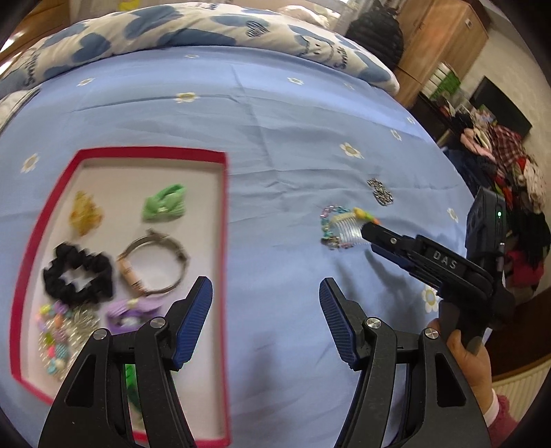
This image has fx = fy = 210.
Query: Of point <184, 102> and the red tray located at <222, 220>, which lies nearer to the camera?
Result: the red tray located at <222, 220>
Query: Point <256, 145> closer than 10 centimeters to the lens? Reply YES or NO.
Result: NO
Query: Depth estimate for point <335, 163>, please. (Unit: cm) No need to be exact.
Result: 33 centimeters
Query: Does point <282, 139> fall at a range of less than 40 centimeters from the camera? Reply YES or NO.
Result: YES
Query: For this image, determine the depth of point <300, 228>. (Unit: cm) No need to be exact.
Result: 24 centimeters
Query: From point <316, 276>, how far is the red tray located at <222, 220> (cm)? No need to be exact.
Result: 11 centimeters
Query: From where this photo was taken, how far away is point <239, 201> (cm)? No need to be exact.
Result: 24 centimeters
